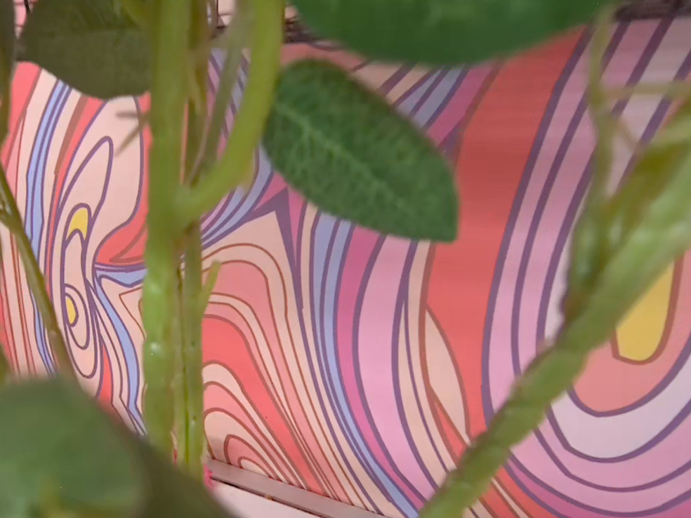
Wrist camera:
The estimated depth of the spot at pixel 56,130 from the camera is 39 cm.
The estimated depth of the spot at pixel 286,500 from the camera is 45 cm.
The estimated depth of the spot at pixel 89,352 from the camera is 48 cm.
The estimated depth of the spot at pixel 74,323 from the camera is 47 cm.
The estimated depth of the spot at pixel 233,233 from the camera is 40 cm.
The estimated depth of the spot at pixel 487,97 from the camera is 33 cm.
